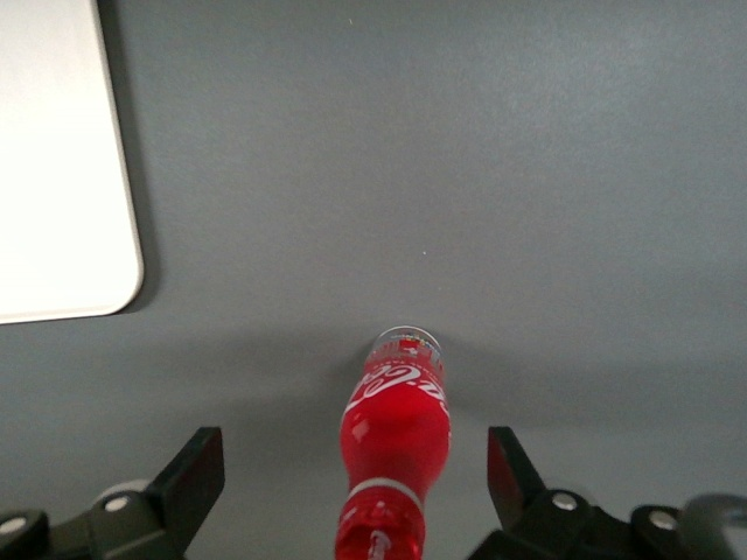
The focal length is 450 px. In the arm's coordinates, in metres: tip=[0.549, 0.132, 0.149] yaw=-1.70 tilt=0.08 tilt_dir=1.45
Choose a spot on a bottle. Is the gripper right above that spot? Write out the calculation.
Bottle: at (397, 436)
Going straight down, the gripper lands at: (364, 388)
Gap right in the image ≈ 0.015 m
Gap up in the image ≈ -0.009 m
Image right, in the arm's axes = (cos(yaw), sin(yaw)) = (cos(-1.70), sin(-1.70)) = (-0.129, -0.992)
Image up, in the arm's axes = (-sin(yaw), cos(yaw)) = (0.992, -0.129)
Move = gap right × image right + gap up × image up = 0.015 × (-0.129, -0.992) + (-0.009) × (0.992, -0.129) = (-0.011, -0.014) m
New position = tip + move = (0.549, 0.132) + (-0.011, -0.014) = (0.538, 0.118) m
Distance to move = √((-0.011)² + (-0.014)²) = 0.018 m
Lined up (within 0.02 m)? 0.018 < 0.02, so yes
